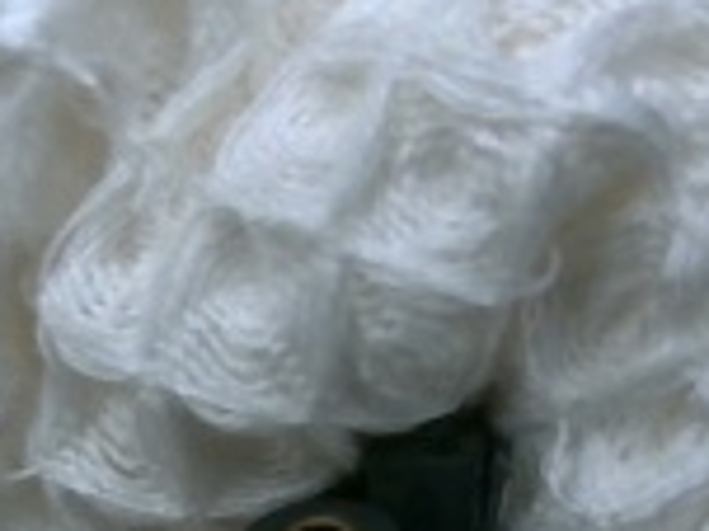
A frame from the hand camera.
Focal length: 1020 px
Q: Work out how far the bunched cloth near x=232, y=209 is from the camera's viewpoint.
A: 0.076 m
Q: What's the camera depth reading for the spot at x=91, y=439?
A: 0.087 m
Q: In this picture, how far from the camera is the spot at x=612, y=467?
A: 0.075 m
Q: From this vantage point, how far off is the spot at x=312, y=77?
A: 0.075 m
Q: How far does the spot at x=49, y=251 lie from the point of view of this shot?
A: 0.084 m
